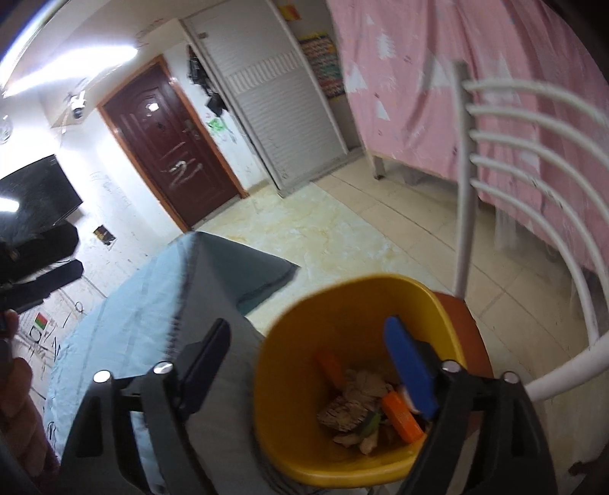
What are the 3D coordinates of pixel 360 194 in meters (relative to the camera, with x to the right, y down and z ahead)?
(0.401, -0.480, 1.642)

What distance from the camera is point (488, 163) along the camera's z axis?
220mm

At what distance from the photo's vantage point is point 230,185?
8.205 feet

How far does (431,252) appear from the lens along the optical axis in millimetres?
1033

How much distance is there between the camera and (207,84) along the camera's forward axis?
142.8 centimetres

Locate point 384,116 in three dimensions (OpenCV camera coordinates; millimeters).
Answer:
(472, -855, 1152)

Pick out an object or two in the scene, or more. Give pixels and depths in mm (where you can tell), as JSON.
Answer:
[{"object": "orange box", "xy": [331, 367], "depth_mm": 354}, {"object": "brown chair seat", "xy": [463, 324]}, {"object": "light blue striped cloth", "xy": [126, 304], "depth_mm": 273}, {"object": "orange spool", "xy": [402, 417], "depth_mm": 262}, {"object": "yellow bin", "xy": [304, 438], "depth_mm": 235}]

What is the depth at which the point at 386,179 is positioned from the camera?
1650mm

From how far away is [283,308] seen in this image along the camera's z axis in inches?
47.00

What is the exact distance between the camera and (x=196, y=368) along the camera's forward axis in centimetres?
7.0

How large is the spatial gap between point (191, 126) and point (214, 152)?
412 mm

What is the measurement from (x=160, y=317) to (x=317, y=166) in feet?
6.94

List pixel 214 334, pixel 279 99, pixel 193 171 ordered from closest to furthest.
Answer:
pixel 214 334 < pixel 279 99 < pixel 193 171

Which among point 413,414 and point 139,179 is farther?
point 139,179

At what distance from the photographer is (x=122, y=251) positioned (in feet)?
5.34

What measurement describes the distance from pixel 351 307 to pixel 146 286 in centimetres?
29.2

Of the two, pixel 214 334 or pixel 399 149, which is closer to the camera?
pixel 214 334

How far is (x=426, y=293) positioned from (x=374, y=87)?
1.38 m
